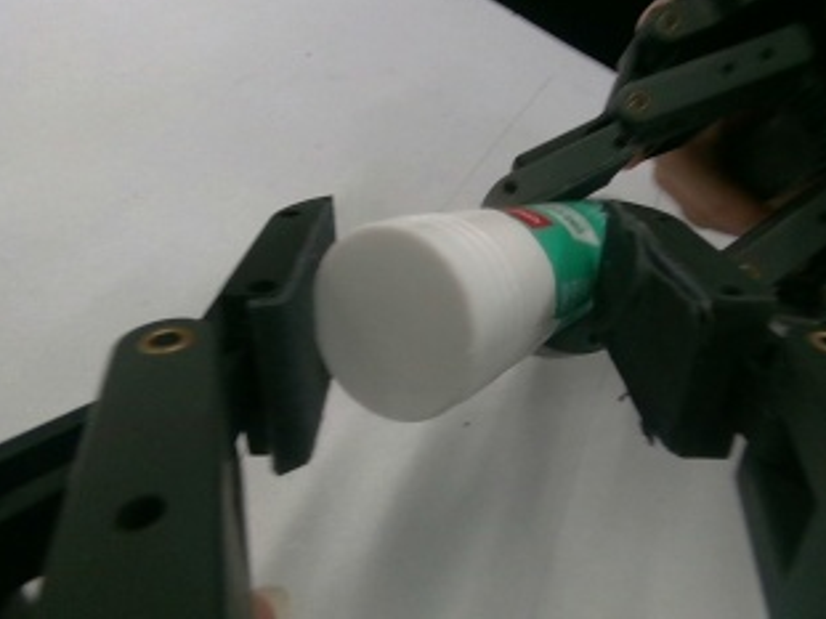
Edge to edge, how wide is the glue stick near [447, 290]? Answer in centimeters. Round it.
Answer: 3 centimeters
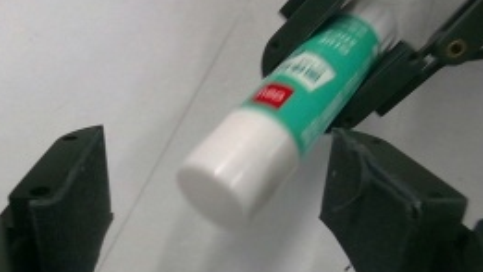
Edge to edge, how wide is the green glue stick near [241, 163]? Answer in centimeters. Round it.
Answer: 2 centimeters
